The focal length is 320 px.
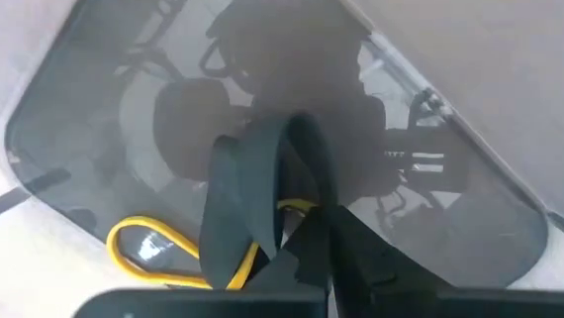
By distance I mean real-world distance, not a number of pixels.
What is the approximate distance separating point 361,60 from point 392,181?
0.041 m

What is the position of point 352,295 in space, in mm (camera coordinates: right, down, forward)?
(16, 31, 71)

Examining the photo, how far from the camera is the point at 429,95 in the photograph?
98mm

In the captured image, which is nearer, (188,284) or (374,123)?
(374,123)

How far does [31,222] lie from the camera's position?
0.419ft

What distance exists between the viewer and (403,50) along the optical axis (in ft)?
0.308

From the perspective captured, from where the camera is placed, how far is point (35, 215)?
0.126m

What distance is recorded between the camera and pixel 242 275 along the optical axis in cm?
11.1

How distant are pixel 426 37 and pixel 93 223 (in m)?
0.133

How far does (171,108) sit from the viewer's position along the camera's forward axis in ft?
0.339

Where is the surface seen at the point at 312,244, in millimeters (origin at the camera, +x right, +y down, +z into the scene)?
(7, 19, 72)

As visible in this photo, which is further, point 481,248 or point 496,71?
point 481,248

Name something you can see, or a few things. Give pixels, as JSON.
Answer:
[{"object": "yellow rubber band", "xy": [164, 250]}]

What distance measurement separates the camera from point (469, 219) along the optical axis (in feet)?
0.366

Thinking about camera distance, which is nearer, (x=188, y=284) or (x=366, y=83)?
(x=366, y=83)

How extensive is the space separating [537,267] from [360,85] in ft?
0.322

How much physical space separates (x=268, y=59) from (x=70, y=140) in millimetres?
73

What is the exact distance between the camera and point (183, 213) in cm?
11.8
